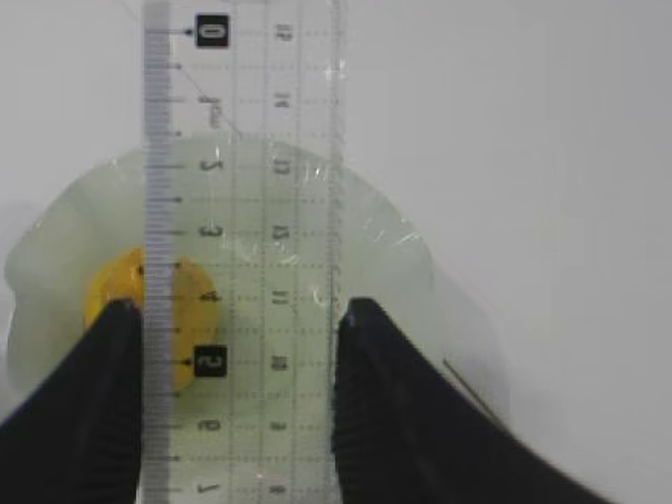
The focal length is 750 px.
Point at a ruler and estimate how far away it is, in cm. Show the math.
Position in the image: (242, 71)
Opposite edges: (145, 280), (338, 277)
Size in the image = √((338 - 145)² + (280 - 277)²) = 193 px
Real size ≈ 3.3 cm
Depth = focal length · real size / size in the image = 750 · 3.3 / 193 = 12.8 cm
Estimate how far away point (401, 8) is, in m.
0.70
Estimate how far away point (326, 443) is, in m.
0.13
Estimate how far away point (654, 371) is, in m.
0.41
